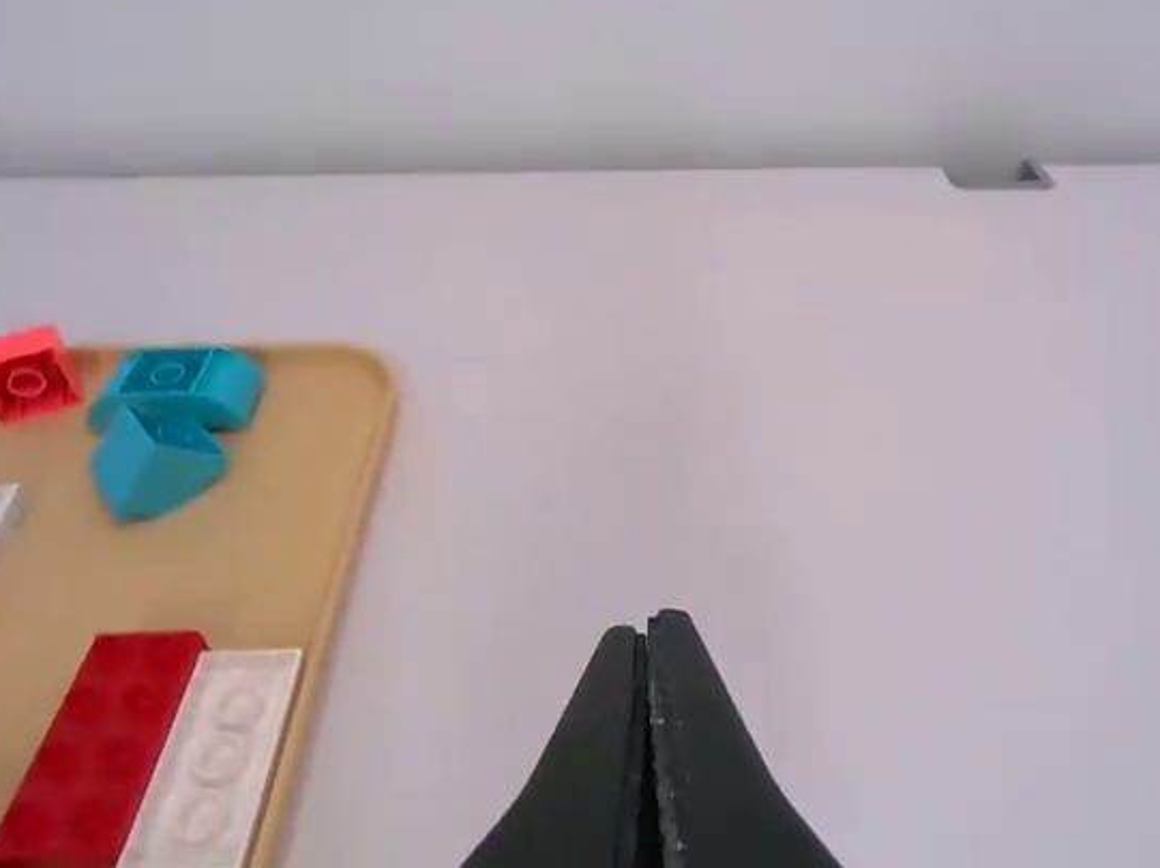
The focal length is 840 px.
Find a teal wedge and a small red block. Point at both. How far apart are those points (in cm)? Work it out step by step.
Teal wedge: pixel (155, 466), depth: about 30.7 cm
Small red block: pixel (24, 371), depth: about 34.8 cm
Offset in the image plane: about 8.7 cm
Depth offset = 34.8 - 30.7 = 4.1 cm
Straight-line distance = sqrt(offset in the image plane^2 + depth offset^2) = sqrt(8.7^2 + 4.1^2) = 9.6 cm
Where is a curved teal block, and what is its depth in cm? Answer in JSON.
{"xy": [204, 388], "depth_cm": 34.2}
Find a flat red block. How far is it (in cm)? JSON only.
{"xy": [106, 740], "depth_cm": 23.4}
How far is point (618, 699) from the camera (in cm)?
7.3
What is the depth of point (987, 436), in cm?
35.8
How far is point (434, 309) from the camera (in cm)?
42.4
